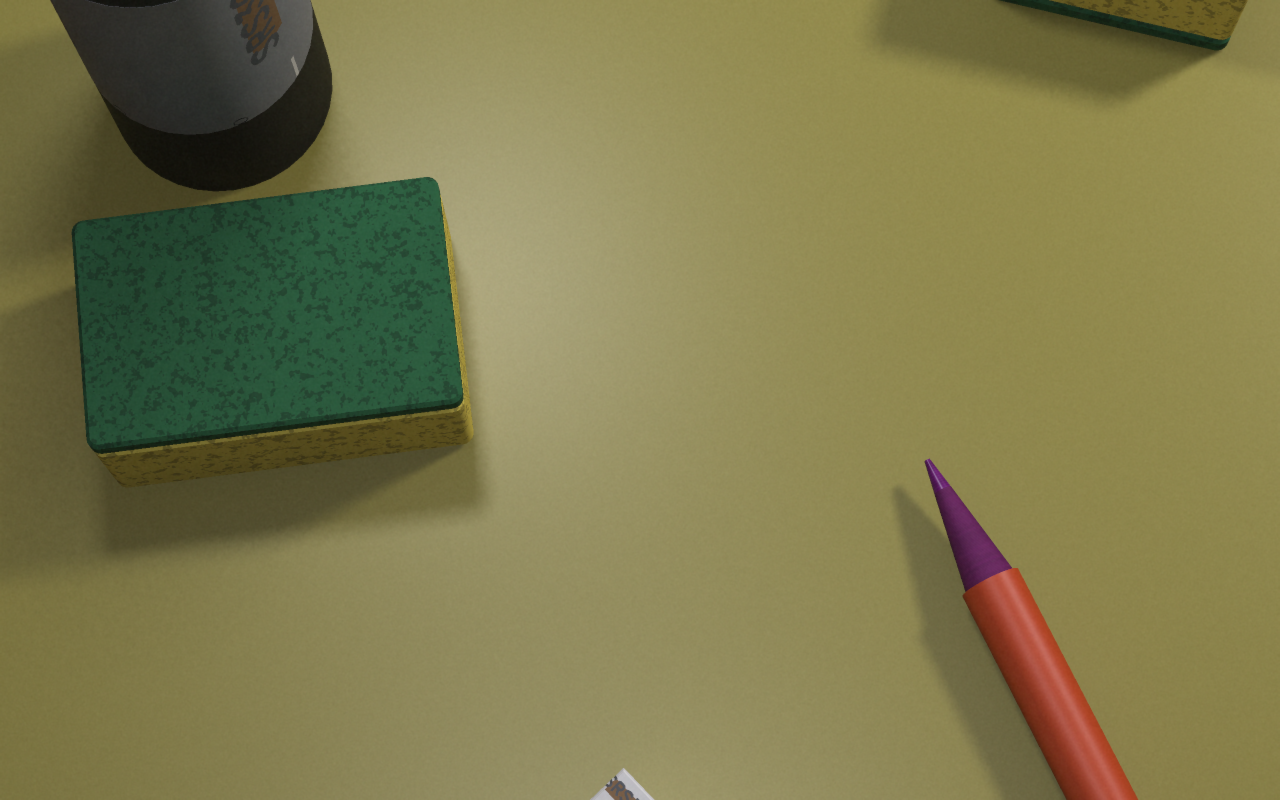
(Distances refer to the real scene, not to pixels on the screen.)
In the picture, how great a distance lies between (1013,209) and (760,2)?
91 mm

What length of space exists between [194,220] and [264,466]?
0.067 meters

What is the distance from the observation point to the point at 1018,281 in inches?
27.72

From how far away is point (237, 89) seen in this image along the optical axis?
0.659 metres

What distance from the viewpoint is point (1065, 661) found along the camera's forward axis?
66.3cm

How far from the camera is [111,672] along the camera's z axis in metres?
0.678

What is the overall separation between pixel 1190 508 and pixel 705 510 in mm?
125

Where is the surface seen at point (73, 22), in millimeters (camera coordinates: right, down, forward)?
(-134, -89, 628)

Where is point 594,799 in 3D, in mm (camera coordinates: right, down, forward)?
(-11, 96, 638)

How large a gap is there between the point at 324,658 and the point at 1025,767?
18.0cm

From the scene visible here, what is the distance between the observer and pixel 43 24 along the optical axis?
73.0 cm

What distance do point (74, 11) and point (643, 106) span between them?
0.168 metres

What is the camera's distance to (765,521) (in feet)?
2.251

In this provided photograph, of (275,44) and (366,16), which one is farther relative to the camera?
(366,16)

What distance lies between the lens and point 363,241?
66.8 cm

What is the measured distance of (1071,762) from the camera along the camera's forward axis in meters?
0.652

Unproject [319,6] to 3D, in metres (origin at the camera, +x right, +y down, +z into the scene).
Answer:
(-0.088, -0.108, 0.730)

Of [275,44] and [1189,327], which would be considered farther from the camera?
[1189,327]

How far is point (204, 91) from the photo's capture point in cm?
65.3

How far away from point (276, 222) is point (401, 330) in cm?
4.3
